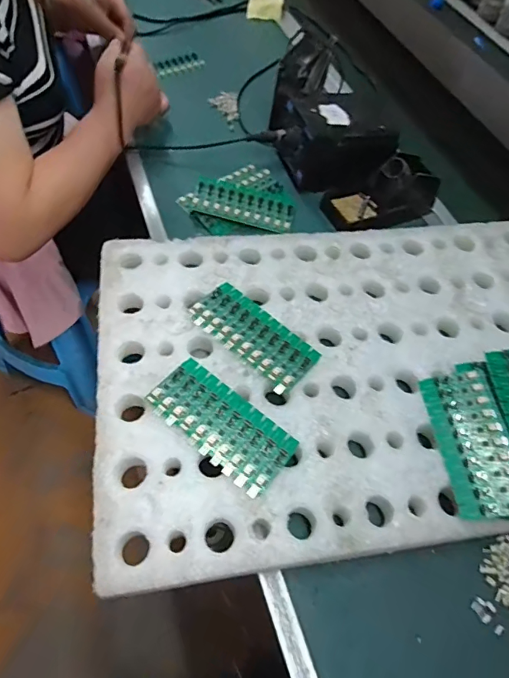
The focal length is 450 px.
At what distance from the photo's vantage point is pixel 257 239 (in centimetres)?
56.4

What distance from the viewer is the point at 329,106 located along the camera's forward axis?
24.79 inches

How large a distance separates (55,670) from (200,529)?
91.9 centimetres

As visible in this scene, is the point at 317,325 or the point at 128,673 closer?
the point at 317,325

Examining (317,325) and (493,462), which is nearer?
(493,462)

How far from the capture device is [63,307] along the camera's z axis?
86.8 centimetres

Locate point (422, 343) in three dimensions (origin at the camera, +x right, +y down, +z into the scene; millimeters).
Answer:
(187, 5, 501)

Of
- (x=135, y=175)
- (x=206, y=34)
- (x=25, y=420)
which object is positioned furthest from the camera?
(x=25, y=420)

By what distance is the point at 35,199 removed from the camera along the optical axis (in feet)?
1.797

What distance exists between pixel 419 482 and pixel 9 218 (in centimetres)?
55.1

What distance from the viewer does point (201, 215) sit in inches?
23.86

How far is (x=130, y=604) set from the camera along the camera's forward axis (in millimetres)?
1071

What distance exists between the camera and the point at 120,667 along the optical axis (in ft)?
3.361

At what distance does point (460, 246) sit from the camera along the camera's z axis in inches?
22.83

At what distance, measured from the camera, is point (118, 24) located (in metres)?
0.787

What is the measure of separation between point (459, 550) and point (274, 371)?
0.775 ft

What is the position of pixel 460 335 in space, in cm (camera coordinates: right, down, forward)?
(23.5, -0.4, 51.4)

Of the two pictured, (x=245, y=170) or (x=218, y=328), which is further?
(x=245, y=170)

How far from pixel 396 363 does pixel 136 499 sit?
0.294 metres

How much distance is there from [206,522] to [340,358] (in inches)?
8.28

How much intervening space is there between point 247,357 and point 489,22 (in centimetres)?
107.1

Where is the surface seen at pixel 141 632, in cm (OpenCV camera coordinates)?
(-26.5, 69.1, 105.8)

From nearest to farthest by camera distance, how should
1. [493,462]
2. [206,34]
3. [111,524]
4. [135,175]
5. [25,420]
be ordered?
[111,524] → [493,462] → [135,175] → [206,34] → [25,420]
